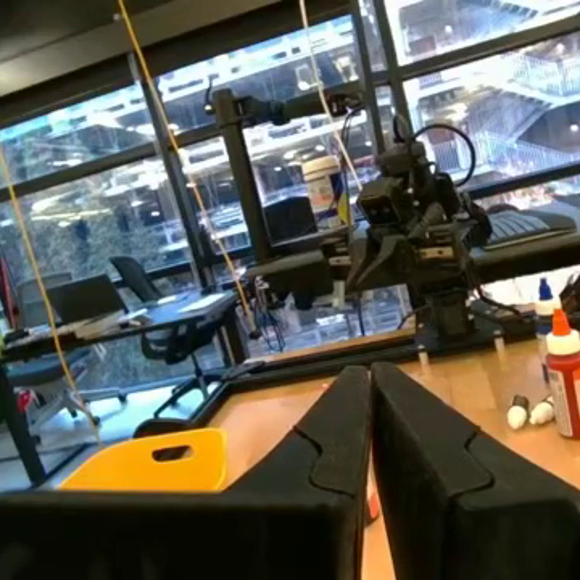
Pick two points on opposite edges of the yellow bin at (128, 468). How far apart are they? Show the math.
Real size: about 13.0 cm
Opposite edges: (87, 459), (226, 459)
Apparent size = 226 - 87 = 139 px
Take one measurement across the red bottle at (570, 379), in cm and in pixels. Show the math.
Real size: about 11.7 cm
Opposite edges: (559, 309), (579, 438)
Apparent size = sqrt((579 - 559)^2 + (438 - 309)^2) = 131 px
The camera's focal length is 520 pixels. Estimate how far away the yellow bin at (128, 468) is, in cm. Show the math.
Distance = focal length * real size / apparent size = 520 * 13.0 / 139 = 48.6 cm
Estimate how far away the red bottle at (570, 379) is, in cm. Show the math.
Distance = focal length * real size / apparent size = 520 * 11.7 / 131 = 46.4 cm
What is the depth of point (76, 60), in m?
3.040
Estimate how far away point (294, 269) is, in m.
1.147
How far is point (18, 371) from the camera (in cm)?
346.9
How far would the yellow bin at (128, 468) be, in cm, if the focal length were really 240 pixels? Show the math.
Distance = focal length * real size / apparent size = 240 * 13.0 / 139 = 22.4 cm
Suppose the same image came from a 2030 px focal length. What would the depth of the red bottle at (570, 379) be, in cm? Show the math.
Distance = focal length * real size / apparent size = 2030 * 11.7 / 131 = 181.3 cm
